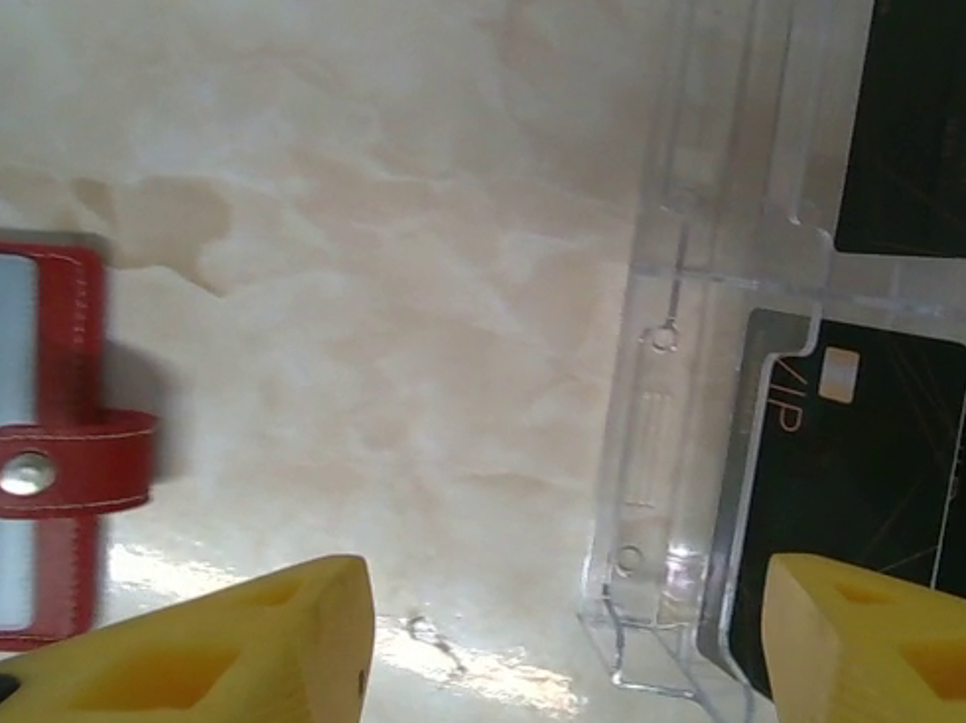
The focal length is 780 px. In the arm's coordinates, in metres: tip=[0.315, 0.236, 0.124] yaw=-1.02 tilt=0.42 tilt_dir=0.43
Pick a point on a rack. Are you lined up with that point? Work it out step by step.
Rack: pixel (692, 213)
Where the gripper would land: (542, 417)
Error right in the picture ~ 0.040 m
Error up in the picture ~ 0.054 m
Picture right, in the arm's axes = (cos(yaw), sin(yaw)) = (cos(-1.02), sin(-1.02)) = (0.523, -0.852)
Picture up, in the arm's axes = (-sin(yaw), cos(yaw)) = (0.852, 0.523)
Move = error right * picture right + error up * picture up = 0.040 * (0.523, -0.852) + 0.054 * (0.852, 0.523) = (0.067, -0.006) m
Goal = tip + move = (0.315, 0.236) + (0.067, -0.006) = (0.382, 0.230) m
Length of the move = sqrt(0.067**2 + (-0.006)**2) = 0.067 m
Lined up (within 0.02 m)? 0.067 >= 0.02, so no
